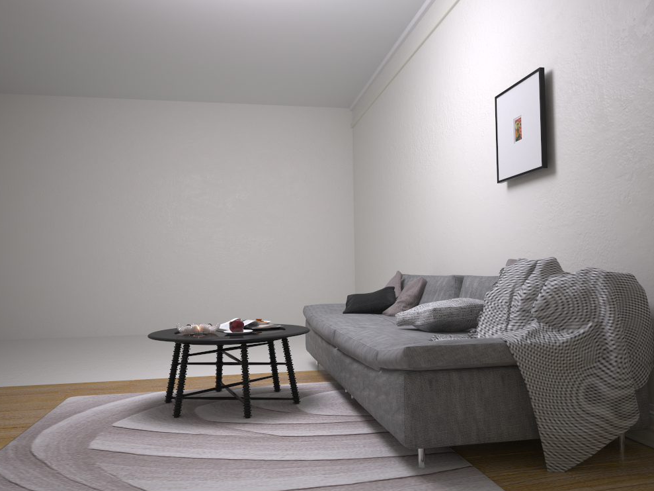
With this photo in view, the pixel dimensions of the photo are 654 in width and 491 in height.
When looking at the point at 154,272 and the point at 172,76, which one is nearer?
the point at 172,76

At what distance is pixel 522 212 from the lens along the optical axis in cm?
361

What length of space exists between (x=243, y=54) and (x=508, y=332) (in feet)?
16.5

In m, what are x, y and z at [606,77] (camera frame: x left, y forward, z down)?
(-1.35, 2.78, -0.81)

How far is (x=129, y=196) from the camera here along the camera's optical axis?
8.10 metres

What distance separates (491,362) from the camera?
2.23m

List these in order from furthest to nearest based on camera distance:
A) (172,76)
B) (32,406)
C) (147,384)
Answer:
(172,76), (147,384), (32,406)

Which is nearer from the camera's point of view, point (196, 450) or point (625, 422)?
point (625, 422)

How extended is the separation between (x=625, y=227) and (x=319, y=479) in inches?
69.4

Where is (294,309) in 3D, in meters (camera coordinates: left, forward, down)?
(0.46, 8.38, 0.91)

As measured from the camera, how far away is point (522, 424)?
2.28 m

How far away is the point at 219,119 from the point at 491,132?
5160mm

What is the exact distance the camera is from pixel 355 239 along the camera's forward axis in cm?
850

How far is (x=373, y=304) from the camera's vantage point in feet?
14.7

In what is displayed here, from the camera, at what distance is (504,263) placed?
386cm

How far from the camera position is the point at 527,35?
3531 mm

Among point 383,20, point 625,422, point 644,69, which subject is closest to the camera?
point 625,422

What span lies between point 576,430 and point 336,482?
0.93 meters

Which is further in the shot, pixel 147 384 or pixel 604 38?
pixel 147 384

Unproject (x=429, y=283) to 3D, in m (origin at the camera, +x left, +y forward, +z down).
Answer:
(-0.76, 4.32, 0.28)

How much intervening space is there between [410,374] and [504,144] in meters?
2.03

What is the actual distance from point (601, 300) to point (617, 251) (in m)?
0.49

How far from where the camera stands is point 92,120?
806cm
